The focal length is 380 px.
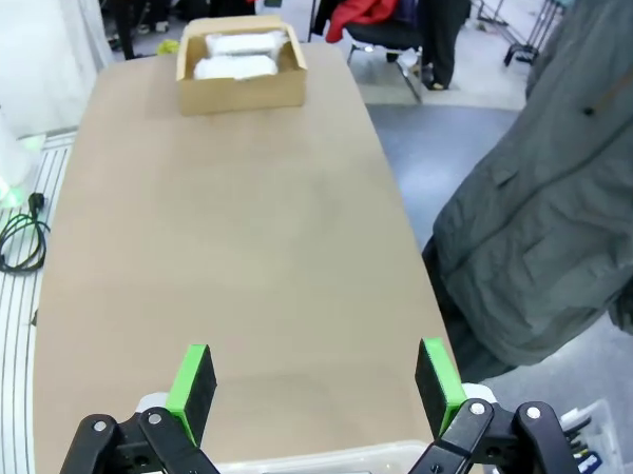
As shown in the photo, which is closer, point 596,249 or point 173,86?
point 596,249

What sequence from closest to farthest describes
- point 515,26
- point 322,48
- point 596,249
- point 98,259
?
point 596,249 → point 98,259 → point 322,48 → point 515,26

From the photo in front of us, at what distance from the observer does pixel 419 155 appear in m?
1.973

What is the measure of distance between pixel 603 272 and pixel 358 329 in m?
0.339

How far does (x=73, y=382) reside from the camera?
42.2cm

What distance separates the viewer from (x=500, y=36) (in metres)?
3.034

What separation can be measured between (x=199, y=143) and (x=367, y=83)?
1.876 metres

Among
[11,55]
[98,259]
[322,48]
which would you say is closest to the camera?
[98,259]

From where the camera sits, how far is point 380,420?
444 mm

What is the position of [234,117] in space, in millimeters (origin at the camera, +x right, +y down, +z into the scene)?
(-158, -232, 710)

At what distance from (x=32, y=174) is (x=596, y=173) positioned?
1.105 metres

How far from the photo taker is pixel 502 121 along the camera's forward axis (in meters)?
2.274

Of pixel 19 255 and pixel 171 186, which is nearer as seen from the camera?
pixel 171 186

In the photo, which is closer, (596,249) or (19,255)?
(596,249)

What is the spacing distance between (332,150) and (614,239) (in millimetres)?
485

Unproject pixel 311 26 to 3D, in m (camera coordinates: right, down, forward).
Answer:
(-0.025, -1.294, 2.124)

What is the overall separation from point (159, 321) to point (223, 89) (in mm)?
434

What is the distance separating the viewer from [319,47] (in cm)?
87.9

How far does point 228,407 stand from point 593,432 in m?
1.668

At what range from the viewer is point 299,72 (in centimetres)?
67.1

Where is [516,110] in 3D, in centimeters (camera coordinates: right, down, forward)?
(142.0, -90.5, 237.7)

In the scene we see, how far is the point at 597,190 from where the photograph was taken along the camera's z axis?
36.7cm

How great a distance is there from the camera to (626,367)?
143.8cm
